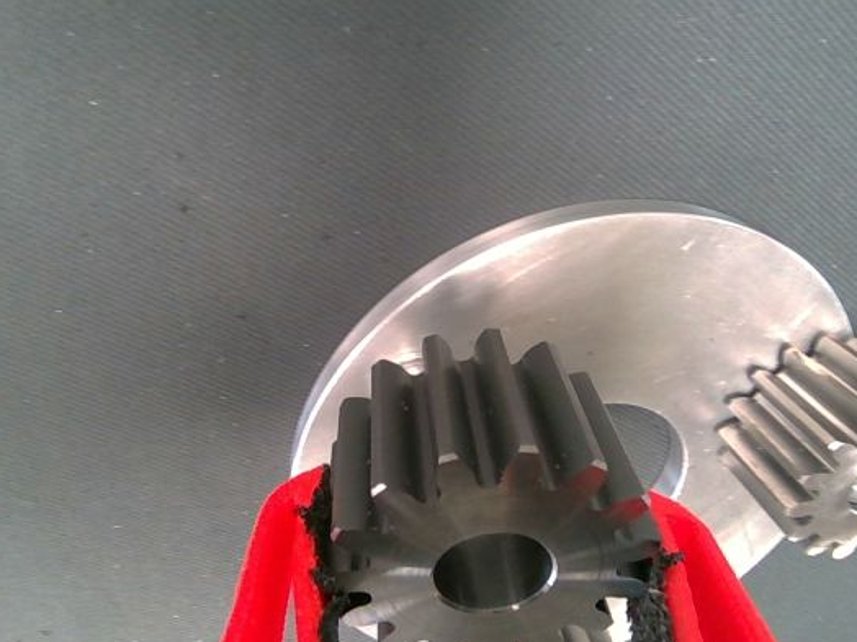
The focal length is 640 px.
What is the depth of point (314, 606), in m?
0.07
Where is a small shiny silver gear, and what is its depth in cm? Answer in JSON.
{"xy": [825, 440], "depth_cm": 11.6}
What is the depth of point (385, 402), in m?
0.08
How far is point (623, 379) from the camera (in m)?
0.13
